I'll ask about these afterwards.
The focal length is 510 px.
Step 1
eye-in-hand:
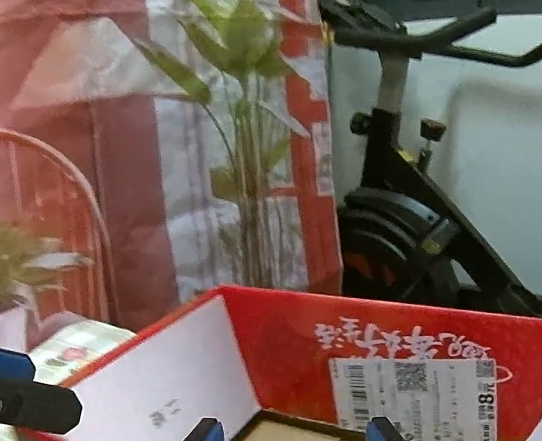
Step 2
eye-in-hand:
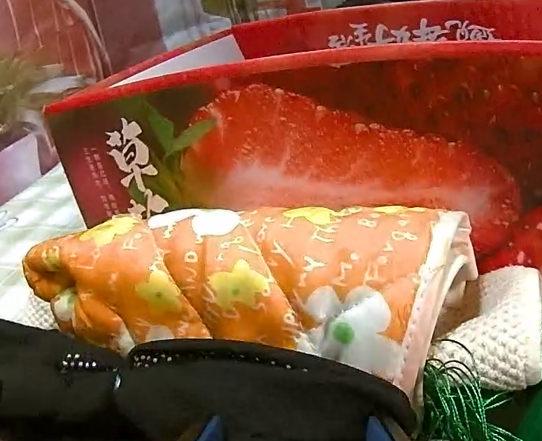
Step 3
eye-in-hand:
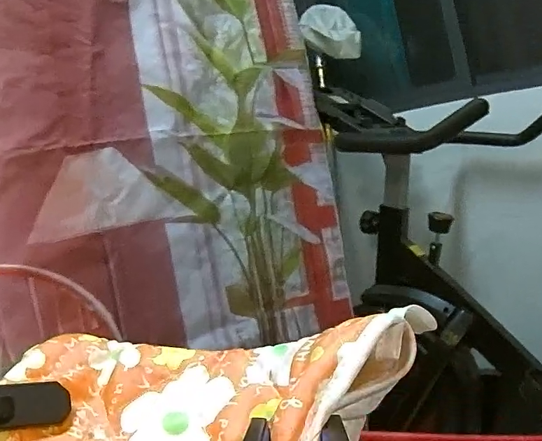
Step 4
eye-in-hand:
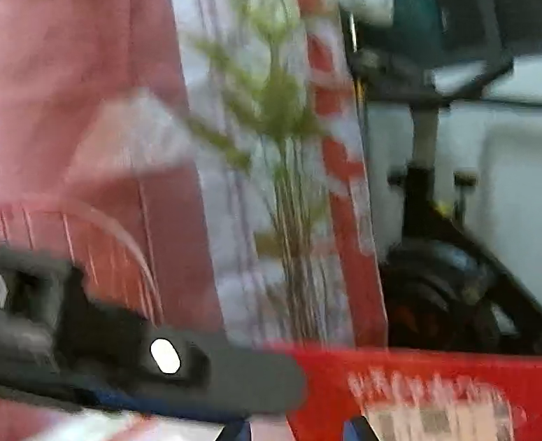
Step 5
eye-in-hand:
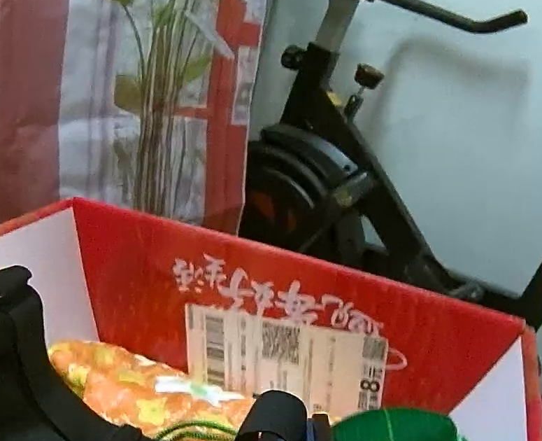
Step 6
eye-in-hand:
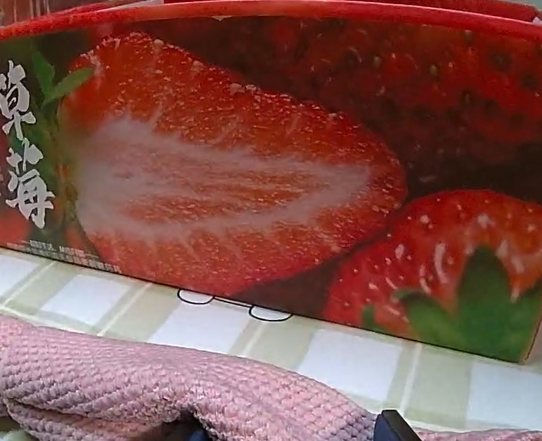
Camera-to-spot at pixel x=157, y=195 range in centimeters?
22.0
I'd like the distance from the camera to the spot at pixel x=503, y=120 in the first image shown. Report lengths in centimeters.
116.1
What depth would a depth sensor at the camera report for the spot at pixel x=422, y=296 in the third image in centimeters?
106.8
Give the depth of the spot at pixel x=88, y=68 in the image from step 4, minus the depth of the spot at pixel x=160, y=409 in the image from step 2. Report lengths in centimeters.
58.5
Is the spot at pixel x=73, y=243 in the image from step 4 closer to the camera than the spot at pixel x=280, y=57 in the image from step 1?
Yes
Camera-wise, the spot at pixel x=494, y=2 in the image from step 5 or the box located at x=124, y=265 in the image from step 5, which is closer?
box located at x=124, y=265 in the image from step 5
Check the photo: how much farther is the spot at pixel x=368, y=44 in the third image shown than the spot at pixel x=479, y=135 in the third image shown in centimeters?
47.0
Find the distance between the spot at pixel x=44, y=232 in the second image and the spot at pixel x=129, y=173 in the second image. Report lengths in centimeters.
23.6
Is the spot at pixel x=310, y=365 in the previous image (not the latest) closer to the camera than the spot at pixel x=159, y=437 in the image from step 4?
Yes
